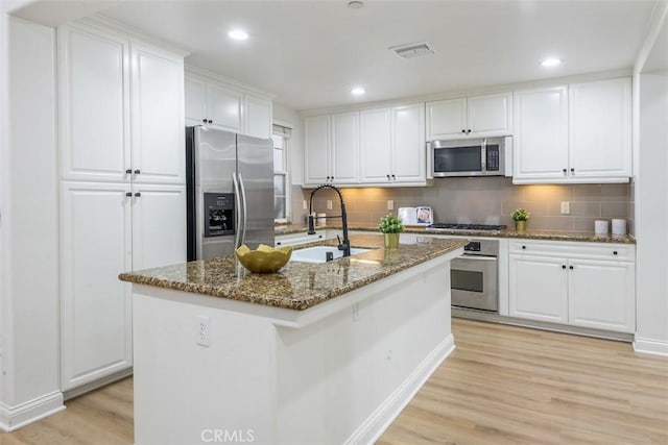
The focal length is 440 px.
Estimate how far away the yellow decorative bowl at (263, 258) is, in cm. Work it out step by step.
Opposite edges: (235, 255), (291, 255)
Real size ≈ 24.5 cm
Apparent size = 291 − 235 = 56 px
Depth = focal length × real size / apparent size = 440 × 24.5 / 56 = 192.5 cm
